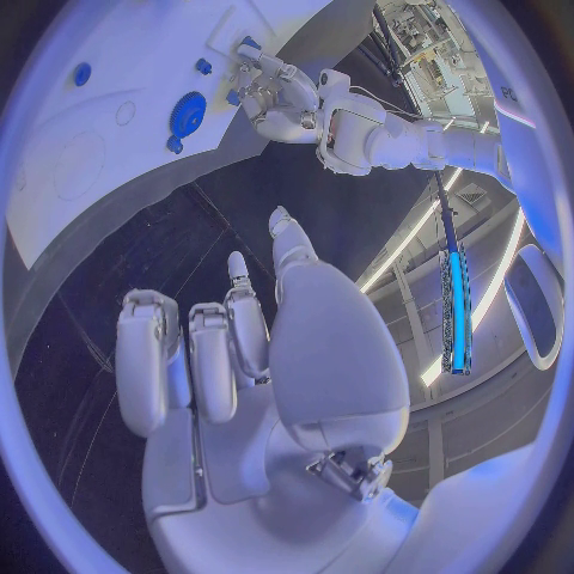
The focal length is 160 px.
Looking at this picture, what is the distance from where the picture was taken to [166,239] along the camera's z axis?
62.5 cm

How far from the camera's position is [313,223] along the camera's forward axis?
1091 millimetres

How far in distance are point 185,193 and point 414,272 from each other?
11.032 ft

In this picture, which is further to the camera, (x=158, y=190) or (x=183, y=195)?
(x=183, y=195)

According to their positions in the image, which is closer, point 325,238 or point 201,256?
point 201,256

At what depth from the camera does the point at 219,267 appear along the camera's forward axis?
0.847 m

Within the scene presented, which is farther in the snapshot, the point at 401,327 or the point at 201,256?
the point at 401,327

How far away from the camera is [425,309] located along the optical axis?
2.063 m

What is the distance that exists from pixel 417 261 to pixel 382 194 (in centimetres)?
228.8

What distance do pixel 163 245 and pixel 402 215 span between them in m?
1.772

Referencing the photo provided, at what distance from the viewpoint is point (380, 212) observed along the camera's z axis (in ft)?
3.764

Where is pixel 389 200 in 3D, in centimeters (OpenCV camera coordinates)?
(89.8, -58.0, 110.7)

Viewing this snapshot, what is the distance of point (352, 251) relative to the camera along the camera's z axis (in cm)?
126.8

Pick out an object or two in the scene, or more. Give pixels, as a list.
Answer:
- gear (189,114)
- board (72,168)

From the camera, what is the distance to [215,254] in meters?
0.835

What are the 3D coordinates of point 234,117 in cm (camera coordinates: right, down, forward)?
(-10.8, -31.0, 28.3)

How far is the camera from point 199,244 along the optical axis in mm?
771

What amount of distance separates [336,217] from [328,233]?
118mm
